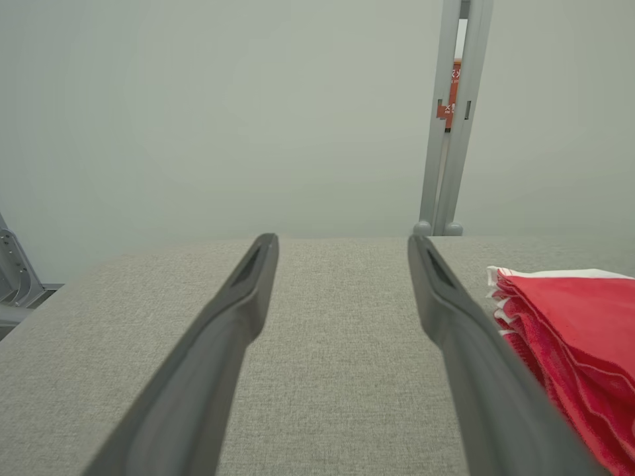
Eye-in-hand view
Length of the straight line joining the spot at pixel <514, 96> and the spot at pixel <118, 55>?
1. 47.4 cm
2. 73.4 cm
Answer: 2
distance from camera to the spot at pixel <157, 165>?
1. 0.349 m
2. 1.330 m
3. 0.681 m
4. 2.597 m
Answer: 3
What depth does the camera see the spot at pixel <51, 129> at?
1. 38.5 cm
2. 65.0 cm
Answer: 2
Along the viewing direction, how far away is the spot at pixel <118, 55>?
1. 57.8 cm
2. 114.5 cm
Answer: 1
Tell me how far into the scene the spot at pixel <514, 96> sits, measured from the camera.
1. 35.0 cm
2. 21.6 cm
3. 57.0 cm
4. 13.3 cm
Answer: 3
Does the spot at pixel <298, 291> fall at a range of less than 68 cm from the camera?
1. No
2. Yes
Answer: 2
